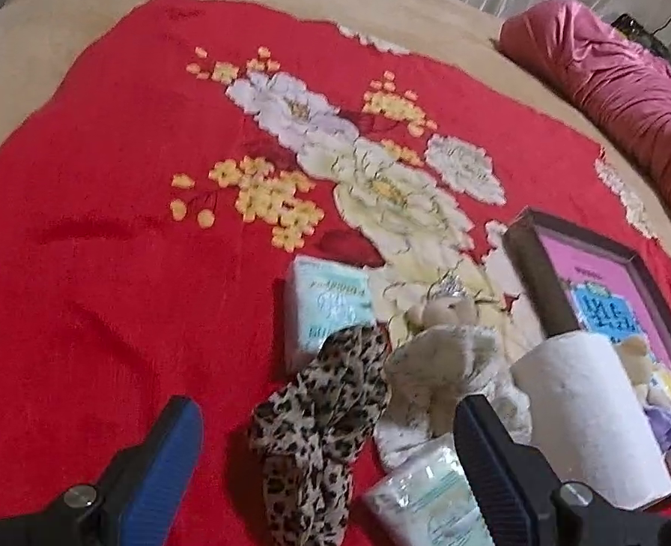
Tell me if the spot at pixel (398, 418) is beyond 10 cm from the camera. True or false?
True.
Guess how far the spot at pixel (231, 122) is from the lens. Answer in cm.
40.2 cm.
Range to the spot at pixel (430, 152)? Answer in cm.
Depth: 51.3 cm.
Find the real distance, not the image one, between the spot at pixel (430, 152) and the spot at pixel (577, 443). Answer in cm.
Roughly 37.3 cm.
